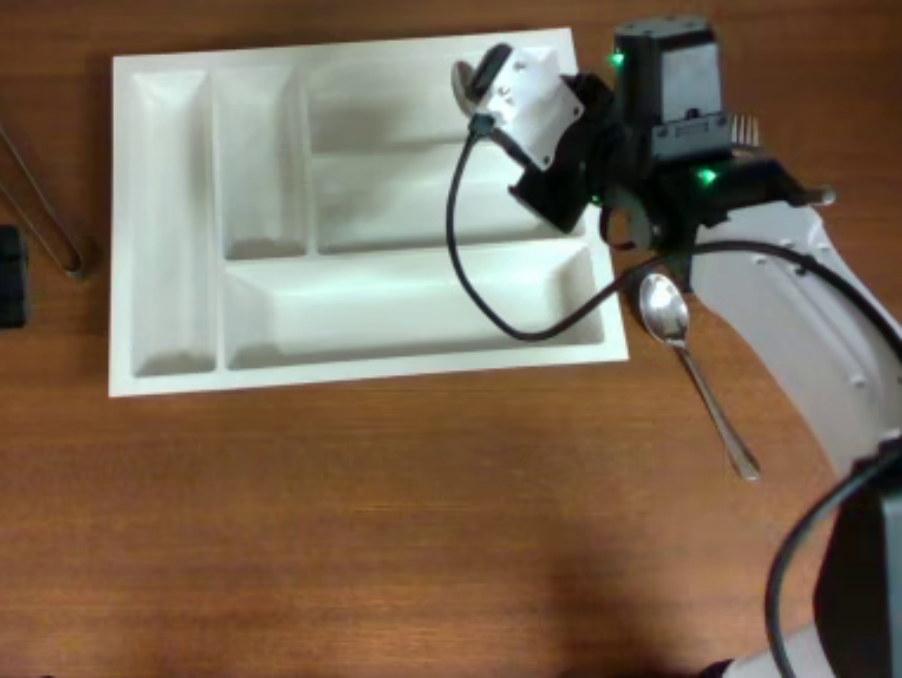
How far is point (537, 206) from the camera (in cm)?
76.4
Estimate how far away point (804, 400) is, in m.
0.528
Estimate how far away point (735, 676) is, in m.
0.667
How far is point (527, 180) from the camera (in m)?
0.754
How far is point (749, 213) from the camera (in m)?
0.587
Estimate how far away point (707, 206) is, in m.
0.595
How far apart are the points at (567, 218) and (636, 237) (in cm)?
13.6
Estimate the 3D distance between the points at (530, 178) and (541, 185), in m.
0.013
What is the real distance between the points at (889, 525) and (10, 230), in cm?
52.2
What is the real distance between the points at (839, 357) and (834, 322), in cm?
2.3
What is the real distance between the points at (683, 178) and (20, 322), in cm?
42.3
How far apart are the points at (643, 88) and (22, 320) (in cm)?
42.0
